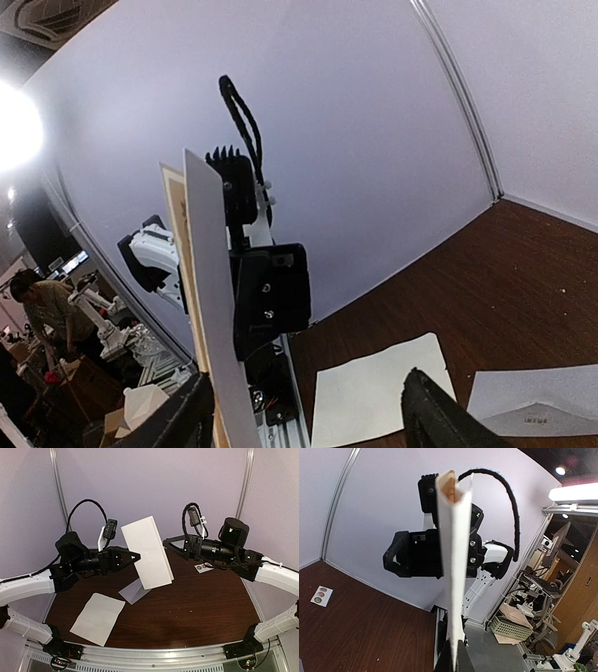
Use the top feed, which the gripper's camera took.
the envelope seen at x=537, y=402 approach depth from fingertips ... 11.3cm
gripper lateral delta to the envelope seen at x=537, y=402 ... right by 31.5cm
